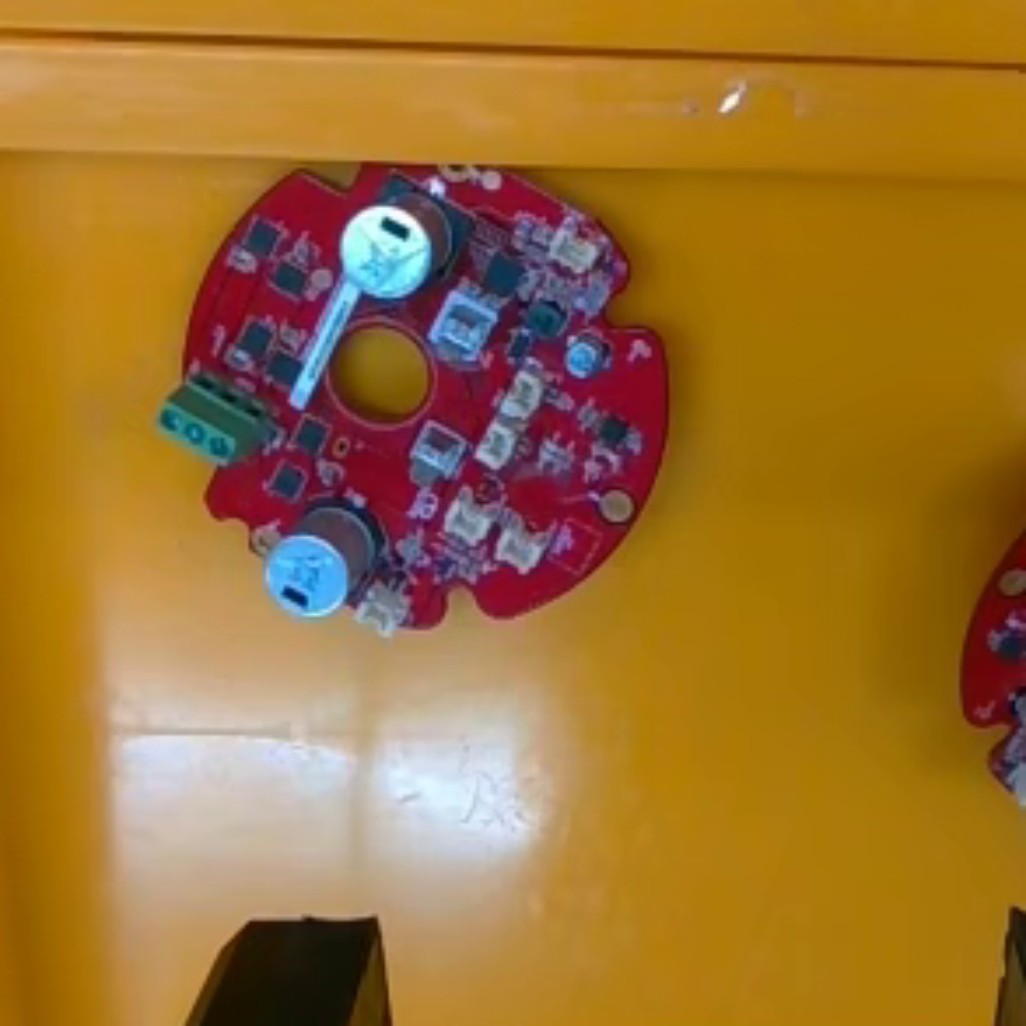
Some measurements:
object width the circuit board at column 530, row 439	9 cm
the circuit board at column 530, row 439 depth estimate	25 cm
